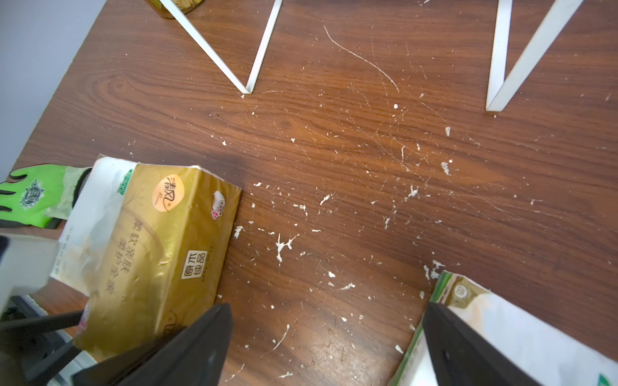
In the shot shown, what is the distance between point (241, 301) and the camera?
9.25 inches

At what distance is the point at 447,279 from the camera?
16.5 centimetres

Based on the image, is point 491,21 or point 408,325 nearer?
point 408,325

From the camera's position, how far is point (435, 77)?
0.240m

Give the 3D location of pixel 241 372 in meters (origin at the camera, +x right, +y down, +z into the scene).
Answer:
(-0.077, 0.167, 0.216)

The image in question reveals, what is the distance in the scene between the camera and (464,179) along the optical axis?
20.7 cm

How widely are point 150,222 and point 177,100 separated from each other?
0.788ft

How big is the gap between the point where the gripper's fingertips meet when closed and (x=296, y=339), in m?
0.142

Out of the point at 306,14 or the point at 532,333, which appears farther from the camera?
the point at 306,14

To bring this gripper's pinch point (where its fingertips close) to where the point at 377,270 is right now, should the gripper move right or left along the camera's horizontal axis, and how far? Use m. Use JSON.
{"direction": "right", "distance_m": 0.056}

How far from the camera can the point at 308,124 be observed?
0.270 m

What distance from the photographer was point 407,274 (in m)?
0.200

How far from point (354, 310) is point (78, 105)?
0.618 metres

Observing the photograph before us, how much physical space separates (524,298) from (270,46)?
1.305ft

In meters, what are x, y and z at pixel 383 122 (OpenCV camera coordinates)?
(0.074, -0.075, 0.243)

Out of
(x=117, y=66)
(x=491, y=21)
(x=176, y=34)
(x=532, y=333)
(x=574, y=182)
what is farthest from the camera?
(x=117, y=66)

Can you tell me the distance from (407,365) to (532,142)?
214 mm

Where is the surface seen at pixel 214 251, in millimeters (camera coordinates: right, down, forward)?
(-107, 55, 224)

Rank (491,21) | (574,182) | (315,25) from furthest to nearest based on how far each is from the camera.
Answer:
1. (315,25)
2. (491,21)
3. (574,182)

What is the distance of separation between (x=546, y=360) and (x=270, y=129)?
0.302 meters

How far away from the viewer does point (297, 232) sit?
238mm

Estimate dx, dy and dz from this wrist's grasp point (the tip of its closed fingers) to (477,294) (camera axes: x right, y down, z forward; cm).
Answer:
(10.1, 0.9, 4.3)

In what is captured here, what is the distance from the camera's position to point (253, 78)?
31.3cm

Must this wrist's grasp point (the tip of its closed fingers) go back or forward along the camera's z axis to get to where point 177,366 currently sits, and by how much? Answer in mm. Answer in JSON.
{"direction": "back", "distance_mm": 23}

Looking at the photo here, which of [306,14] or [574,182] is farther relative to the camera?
[306,14]

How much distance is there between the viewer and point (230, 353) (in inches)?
8.82

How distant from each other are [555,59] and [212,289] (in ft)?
1.331
